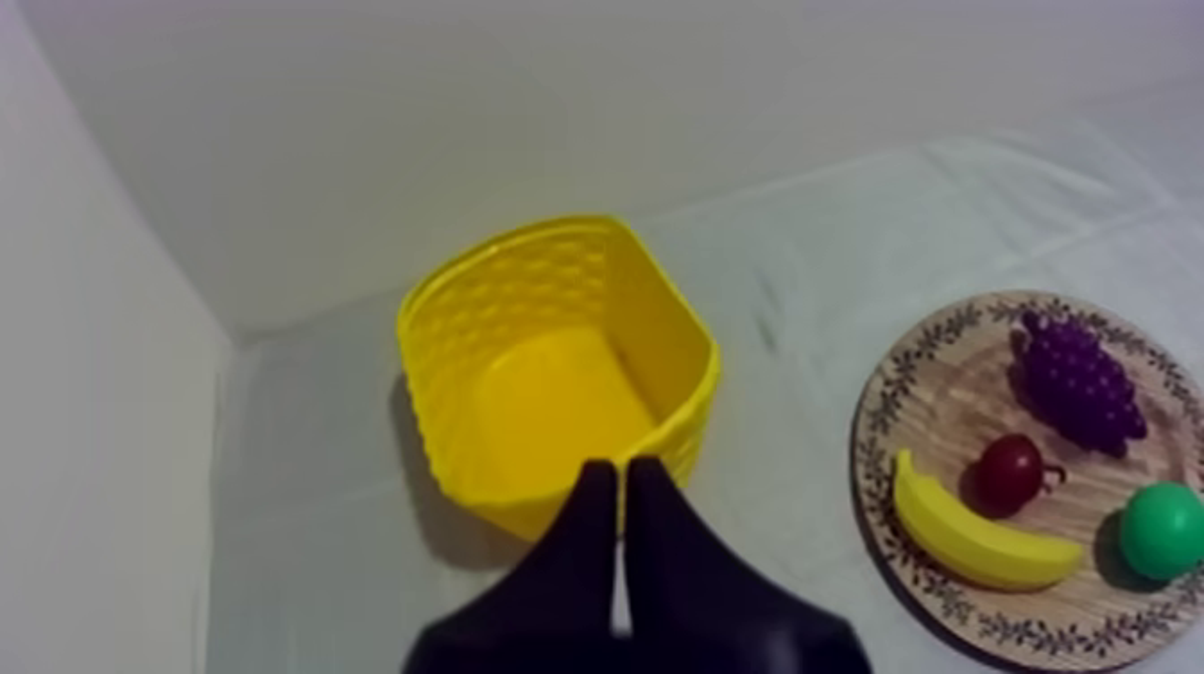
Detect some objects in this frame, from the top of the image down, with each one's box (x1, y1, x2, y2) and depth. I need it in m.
- yellow plastic basket: [398, 217, 720, 540]; 0.595 m
- brown patterned plate: [851, 292, 1204, 670]; 0.489 m
- purple toy grape bunch: [1021, 310, 1147, 457]; 0.424 m
- red toy cherry: [975, 434, 1066, 514]; 0.395 m
- yellow toy banana: [894, 450, 1084, 592]; 0.365 m
- green ball: [1120, 482, 1204, 581]; 0.323 m

